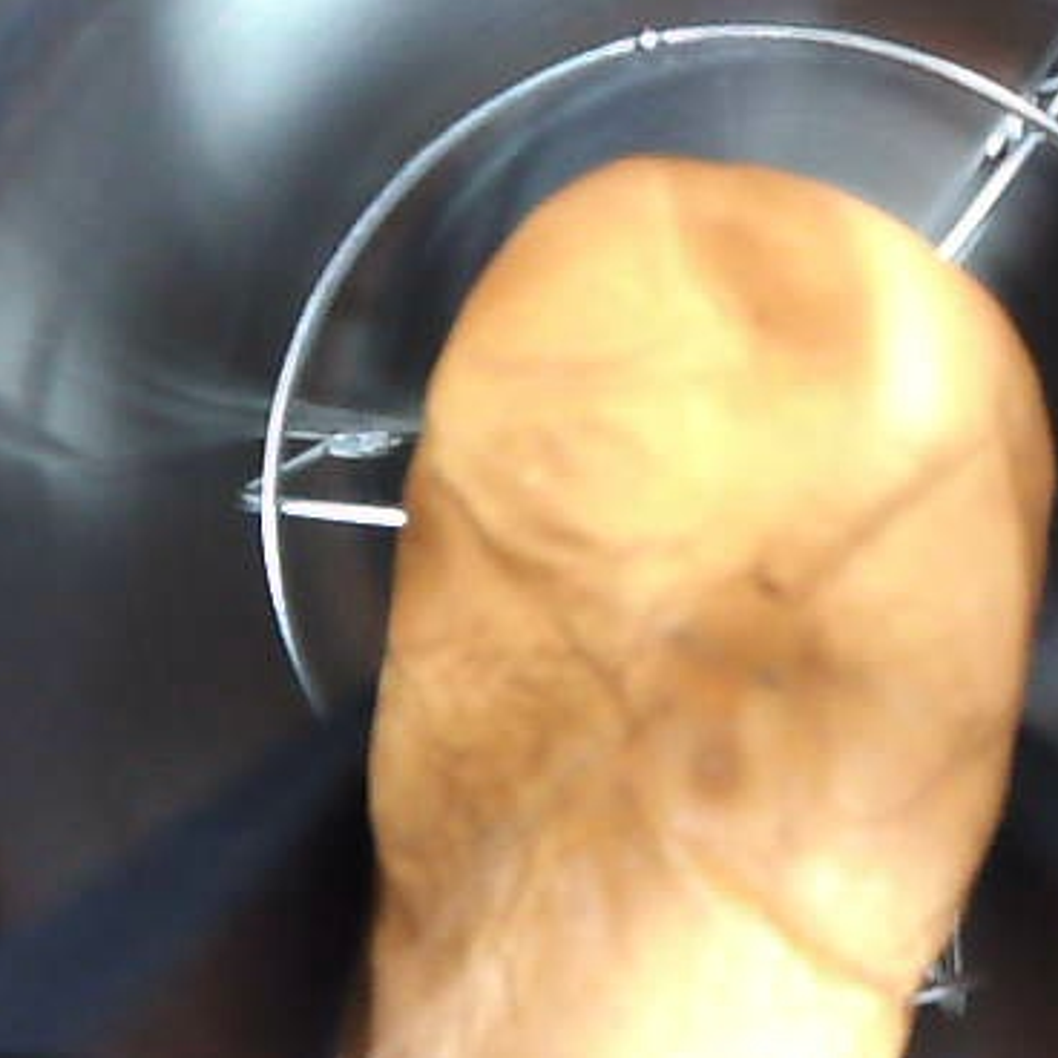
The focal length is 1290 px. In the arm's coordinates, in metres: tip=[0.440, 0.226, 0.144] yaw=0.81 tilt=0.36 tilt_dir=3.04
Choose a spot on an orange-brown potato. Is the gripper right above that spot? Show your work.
Orange-brown potato: at (723, 668)
Going straight down, the gripper lands at: (666, 715)
Gap right in the picture ≈ 0.010 m
Gap up in the picture ≈ 0.014 m
Picture right, in the arm's axes = (cos(yaw), sin(yaw)) = (cos(0.81), sin(0.81)) = (0.689, 0.724)
Picture up, in the arm's axes = (-sin(yaw), cos(yaw)) = (-0.724, 0.689)
Move = gap right · picture right + gap up · picture up = 0.010 · (0.689, 0.724) + 0.014 · (-0.724, 0.689) = (-0.003, 0.017) m
Goal = tip + move = (0.440, 0.226) + (-0.003, 0.017) = (0.437, 0.243) m
Distance to move = √((-0.003)² + 0.017²) = 0.017 m
Lined up (within 0.02 m)? 0.017 < 0.02, so yes
